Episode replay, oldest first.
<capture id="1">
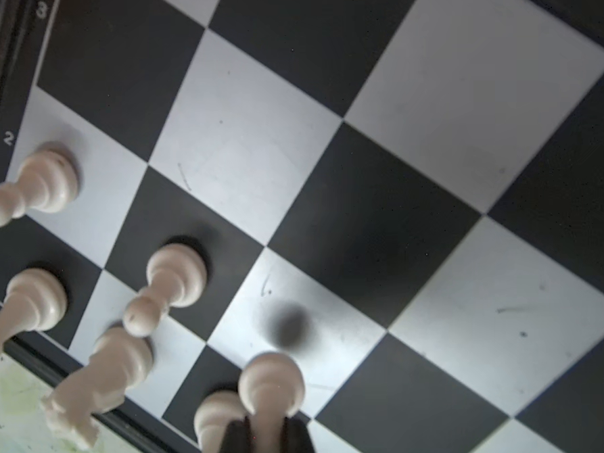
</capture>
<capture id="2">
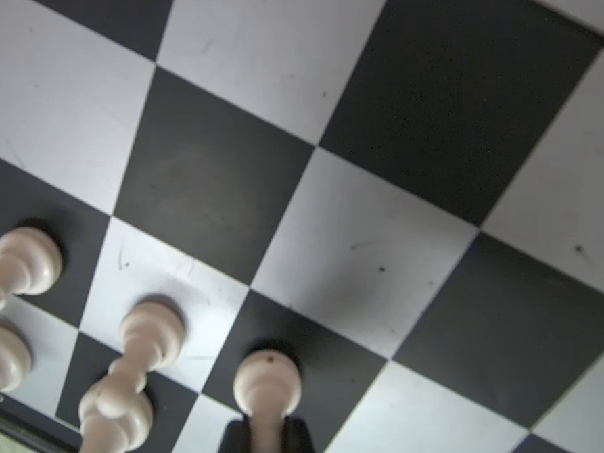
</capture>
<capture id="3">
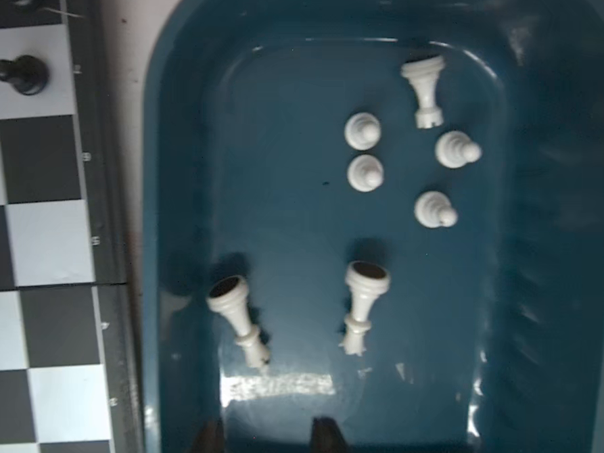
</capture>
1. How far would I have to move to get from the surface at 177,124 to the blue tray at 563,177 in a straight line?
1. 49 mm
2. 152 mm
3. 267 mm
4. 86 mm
2
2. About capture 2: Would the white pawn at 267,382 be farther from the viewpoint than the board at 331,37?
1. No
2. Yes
2
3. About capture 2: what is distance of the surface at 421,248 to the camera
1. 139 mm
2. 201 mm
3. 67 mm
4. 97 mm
4
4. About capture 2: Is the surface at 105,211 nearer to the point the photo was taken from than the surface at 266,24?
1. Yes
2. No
2
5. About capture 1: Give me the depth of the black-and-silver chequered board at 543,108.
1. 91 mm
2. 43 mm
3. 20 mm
1
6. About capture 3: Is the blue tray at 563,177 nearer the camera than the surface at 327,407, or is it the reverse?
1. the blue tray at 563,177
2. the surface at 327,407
1
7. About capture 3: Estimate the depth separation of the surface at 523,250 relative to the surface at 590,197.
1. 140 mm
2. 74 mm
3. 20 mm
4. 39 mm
4
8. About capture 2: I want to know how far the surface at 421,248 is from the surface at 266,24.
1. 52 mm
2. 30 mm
1
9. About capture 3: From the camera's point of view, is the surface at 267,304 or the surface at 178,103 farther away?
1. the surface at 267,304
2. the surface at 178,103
1
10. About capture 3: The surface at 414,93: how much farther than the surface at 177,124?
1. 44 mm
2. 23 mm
1
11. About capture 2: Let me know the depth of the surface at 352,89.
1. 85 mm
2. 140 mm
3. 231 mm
1
